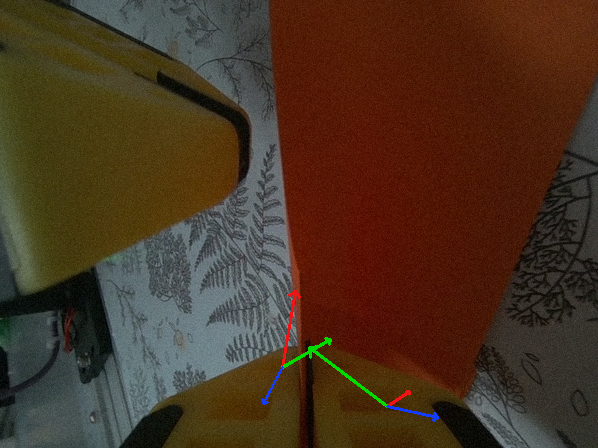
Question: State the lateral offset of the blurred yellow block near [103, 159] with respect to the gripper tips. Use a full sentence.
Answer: For the fingers to line up with the blurred yellow block near [103, 159], the hand should shift 31 millimeters to the left.

